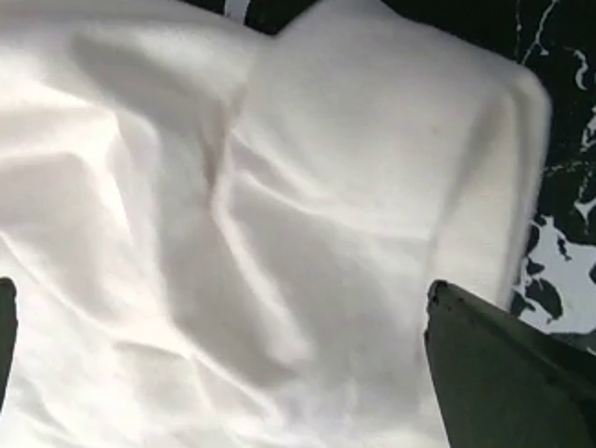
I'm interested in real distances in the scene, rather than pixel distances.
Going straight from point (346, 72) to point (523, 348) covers 9cm.
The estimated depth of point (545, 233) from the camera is 19cm.
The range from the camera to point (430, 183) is 18cm.
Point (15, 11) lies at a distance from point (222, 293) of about 10cm.
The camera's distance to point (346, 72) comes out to 17cm.
